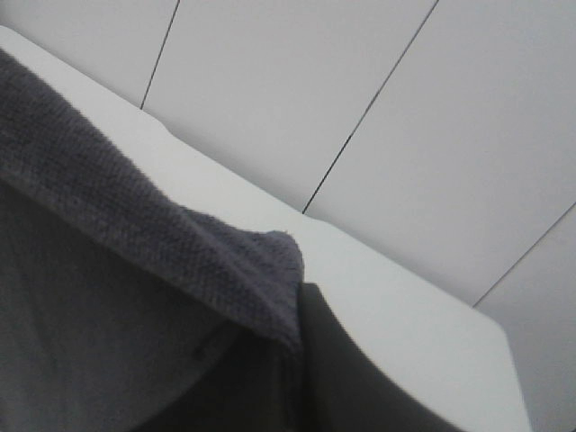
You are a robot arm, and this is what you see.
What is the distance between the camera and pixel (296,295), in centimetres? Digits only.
10.7

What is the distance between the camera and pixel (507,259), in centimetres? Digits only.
70.3

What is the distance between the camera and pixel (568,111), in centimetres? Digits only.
58.7

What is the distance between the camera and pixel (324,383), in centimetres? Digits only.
7.3

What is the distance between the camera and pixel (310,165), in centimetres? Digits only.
74.7

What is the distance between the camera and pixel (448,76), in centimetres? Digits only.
61.6

